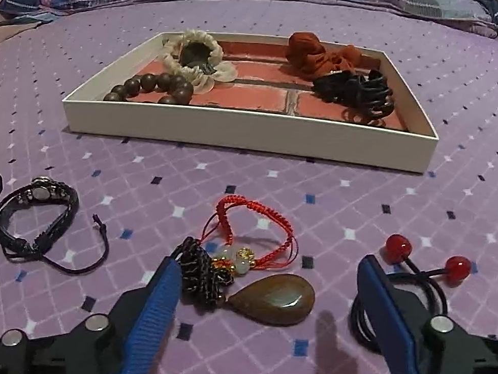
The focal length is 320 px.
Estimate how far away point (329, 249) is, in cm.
17.4
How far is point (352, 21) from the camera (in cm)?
71.6
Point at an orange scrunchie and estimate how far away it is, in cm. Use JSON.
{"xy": [307, 54], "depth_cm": 35.8}
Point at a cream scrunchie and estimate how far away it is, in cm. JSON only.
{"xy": [203, 82], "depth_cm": 32.7}
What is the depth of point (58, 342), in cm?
6.3
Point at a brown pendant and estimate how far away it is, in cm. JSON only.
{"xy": [281, 299], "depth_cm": 13.6}
